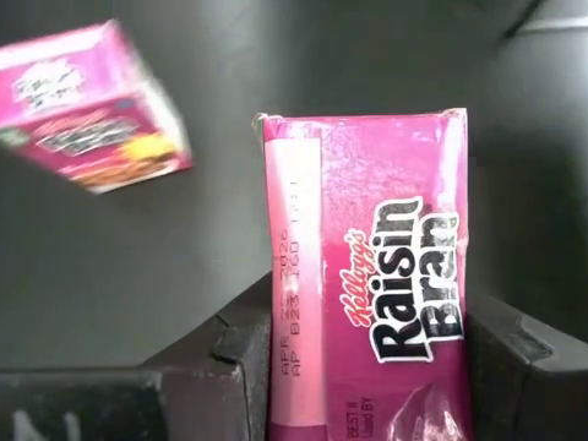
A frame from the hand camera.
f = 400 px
Using depth, how far is point [312, 87] from the pink Raisin Bran box located at [369, 265]? Measure in centimetres. Answer in JSON.

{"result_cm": 28.2}

Is point [69, 191] or is the pink Raisin Bran box located at [369, 265] the farther one from the camera? Answer in JSON.

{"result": "point [69, 191]"}

Roughly how much farther back than point [462, 322] is point [565, 67]? Measure in centimetres. Answer in JSON.

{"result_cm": 25.8}

Point [312, 87] — depth? Measure in centimetres. Answer in JSON.

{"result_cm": 33.5}

By what amount is point [184, 286] deeper than point [390, 303]? Measure in centimetres. Answer in JSON.

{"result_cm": 22.9}

